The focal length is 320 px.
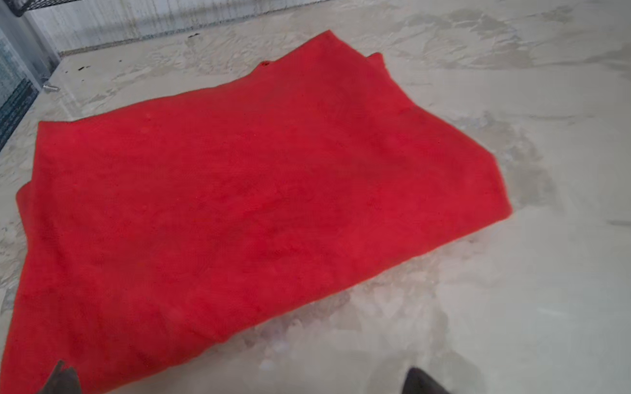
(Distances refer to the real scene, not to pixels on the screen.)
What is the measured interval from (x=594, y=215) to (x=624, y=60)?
14.6 cm

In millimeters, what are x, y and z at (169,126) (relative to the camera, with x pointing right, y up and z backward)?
(-112, 51, -231)

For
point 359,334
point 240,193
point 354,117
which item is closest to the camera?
point 359,334

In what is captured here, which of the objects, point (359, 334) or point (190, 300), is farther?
point (359, 334)

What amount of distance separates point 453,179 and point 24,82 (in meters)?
0.490

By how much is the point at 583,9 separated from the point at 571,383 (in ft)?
0.994

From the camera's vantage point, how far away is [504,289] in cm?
18.0

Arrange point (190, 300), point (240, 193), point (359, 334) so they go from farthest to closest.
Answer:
point (240, 193), point (359, 334), point (190, 300)

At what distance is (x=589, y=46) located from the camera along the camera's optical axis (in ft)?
0.978

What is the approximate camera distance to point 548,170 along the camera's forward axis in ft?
0.740

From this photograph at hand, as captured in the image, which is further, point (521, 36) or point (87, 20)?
point (87, 20)

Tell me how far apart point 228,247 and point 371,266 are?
7.1 cm

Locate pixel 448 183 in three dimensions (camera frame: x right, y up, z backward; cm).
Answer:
(6.3, 0.6, -18.1)

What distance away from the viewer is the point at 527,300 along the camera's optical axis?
6.97 inches

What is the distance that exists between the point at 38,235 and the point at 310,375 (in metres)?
0.173

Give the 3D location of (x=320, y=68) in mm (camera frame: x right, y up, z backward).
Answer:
(1, 94, -261)

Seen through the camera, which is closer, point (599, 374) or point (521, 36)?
point (599, 374)

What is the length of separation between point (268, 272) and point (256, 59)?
23.8cm

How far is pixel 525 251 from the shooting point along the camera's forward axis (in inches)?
7.61

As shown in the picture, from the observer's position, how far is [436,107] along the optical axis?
265 mm

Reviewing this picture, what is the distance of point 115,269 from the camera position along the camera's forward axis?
0.157 m

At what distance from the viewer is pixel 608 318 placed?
0.173 meters

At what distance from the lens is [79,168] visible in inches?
8.01
